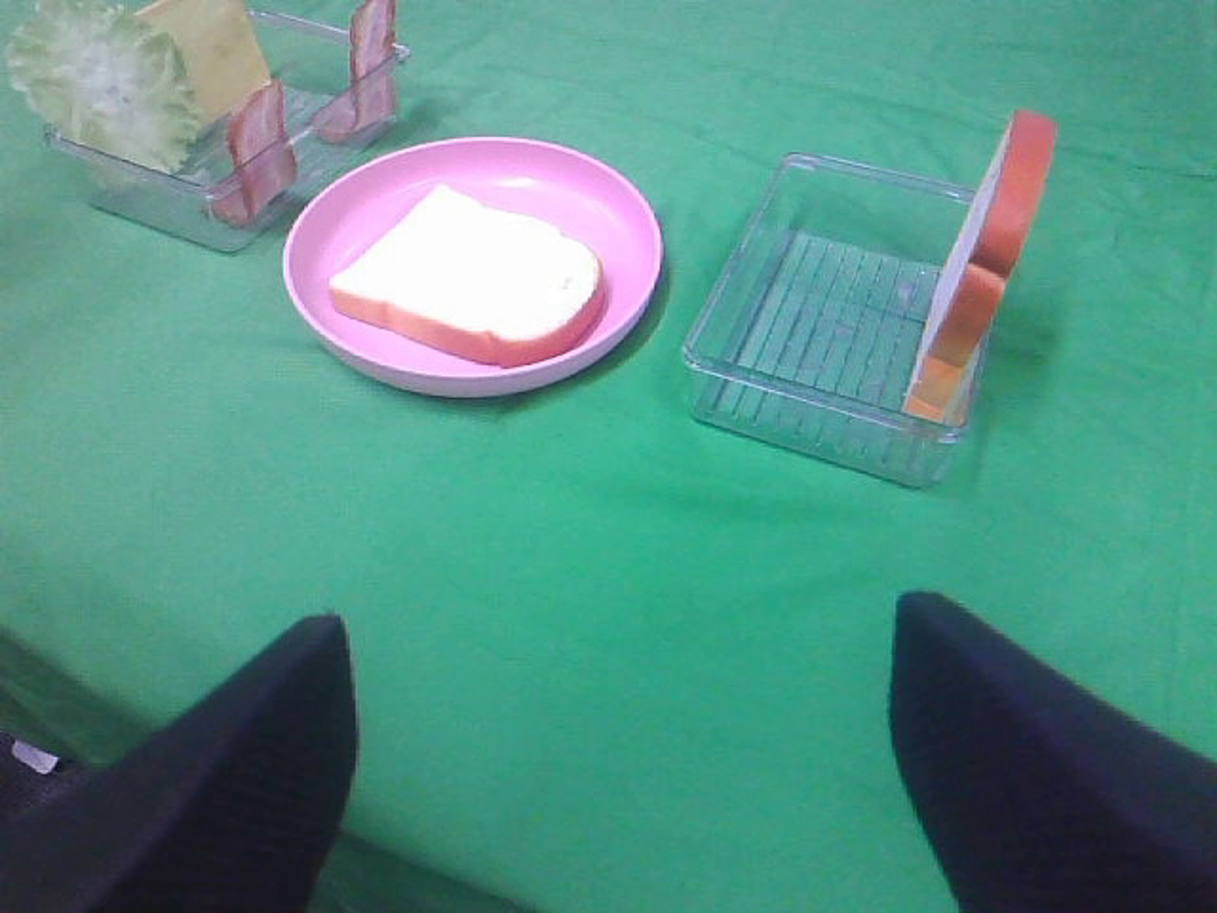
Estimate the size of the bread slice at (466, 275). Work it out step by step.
Real span: about 12.9 cm
Edge pixels: (376, 243), (594, 322)
Apparent span = sqrt((594 - 376)^2 + (322 - 243)^2) = 232 px
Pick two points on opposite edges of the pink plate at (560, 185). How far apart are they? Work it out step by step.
Real span: about 20.1 cm
Edge pixels: (284, 267), (658, 267)
Apparent span = 658 - 284 = 374 px
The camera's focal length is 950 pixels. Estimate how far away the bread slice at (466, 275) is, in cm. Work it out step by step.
Depth = focal length * real span / apparent span = 950 * 12.9 / 232 = 52.8 cm
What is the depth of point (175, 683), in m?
0.38
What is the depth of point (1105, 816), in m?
0.07
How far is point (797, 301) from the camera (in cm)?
53.8
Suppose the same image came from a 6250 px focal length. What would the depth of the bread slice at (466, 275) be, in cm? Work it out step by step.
Depth = focal length * real span / apparent span = 6250 * 12.9 / 232 = 347.5 cm
